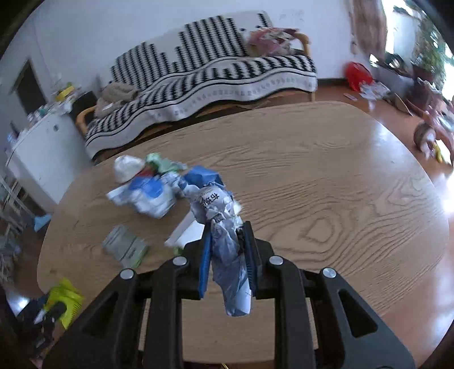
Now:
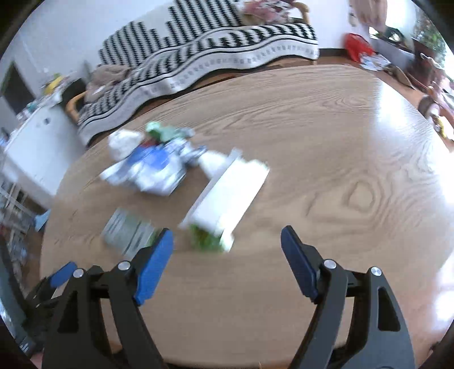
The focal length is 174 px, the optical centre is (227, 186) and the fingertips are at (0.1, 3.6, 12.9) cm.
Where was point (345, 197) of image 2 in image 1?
[304, 231]
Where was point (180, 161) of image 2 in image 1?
[171, 192]
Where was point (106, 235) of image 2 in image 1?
[105, 245]
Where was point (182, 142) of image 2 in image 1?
[175, 175]
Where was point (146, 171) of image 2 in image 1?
[144, 197]
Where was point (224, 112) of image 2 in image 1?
[213, 150]
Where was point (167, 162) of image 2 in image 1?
[161, 191]
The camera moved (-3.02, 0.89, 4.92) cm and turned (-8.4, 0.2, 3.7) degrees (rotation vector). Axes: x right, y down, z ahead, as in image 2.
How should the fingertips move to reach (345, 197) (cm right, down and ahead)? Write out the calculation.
In image 1: (304, 231)
Lens distortion: too large to triangulate
Estimated depth ≈ 16.8 cm
Right of the camera ≈ 13.6 cm
Down from the camera ≈ 1.4 cm
Offset = (right, down, depth) - fingertips = (13.6, 1.4, 16.8) - (0.1, 3.6, 12.9) = (13.5, -2.2, 3.9) cm
Between the fingers? no
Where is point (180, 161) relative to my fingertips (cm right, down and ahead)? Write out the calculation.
In image 1: (171, 192)
Lens distortion: small
Corrected for the turn = (171, 192) rotated by (8.4, -0.2, -3.7) degrees = (170, 170)
Parallax in x = 170 - 180 = -10 px
Pixels from centre = 170 - 227 = -57 px
Depth = (focal length · move right - pixels from centre · move ahead) / parallax = (174 · (-3.02) - (-57) · 4.92) / (-10) = (-525.48 - (-280.44)) / (-10) = -245.04 / (-10) = 24.5 cm
Right of the camera ≈ -6.9 cm
Down from the camera ≈ -3.5 cm
Offset = (right, down, depth) - fingertips = (-6.9, -3.5, 24.5) - (0.1, 3.6, 12.9) = (-7.0, -7.1, 11.6) cm
Between the fingers? no
